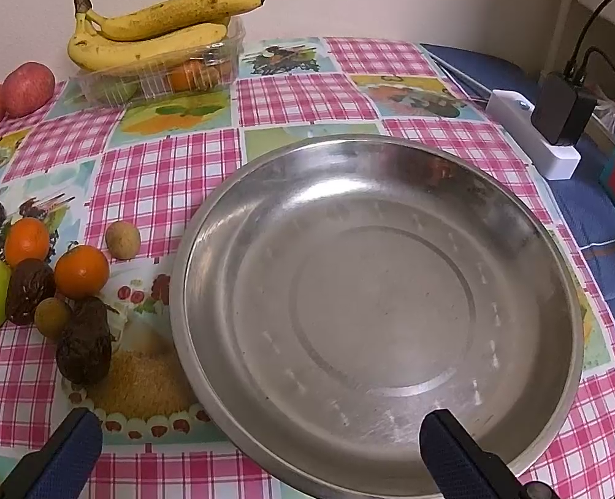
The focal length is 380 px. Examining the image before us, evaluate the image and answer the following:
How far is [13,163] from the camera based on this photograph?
298 mm

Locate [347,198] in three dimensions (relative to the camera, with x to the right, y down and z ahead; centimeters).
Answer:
(2.8, -3.6, 26.2)

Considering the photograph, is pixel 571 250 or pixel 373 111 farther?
pixel 373 111

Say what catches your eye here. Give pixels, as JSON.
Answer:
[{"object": "charger block", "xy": [560, 117]}]

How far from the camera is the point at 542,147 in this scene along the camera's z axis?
301 millimetres

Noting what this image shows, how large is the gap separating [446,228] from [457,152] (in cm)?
8.7

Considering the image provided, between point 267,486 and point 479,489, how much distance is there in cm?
11.5

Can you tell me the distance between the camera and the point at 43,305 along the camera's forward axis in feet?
0.590

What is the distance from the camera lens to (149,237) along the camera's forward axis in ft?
0.789

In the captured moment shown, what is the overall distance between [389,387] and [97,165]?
0.284m

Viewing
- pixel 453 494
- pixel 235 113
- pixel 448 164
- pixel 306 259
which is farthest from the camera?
pixel 235 113

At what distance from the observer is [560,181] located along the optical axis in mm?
305

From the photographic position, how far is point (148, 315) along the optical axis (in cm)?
20.3

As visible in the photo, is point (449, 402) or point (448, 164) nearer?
point (449, 402)

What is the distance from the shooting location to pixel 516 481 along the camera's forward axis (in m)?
0.063

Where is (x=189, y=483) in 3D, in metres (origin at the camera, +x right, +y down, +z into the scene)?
(-0.053, 0.109, 0.145)

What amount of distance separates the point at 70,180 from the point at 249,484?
278mm

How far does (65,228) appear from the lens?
0.245 meters
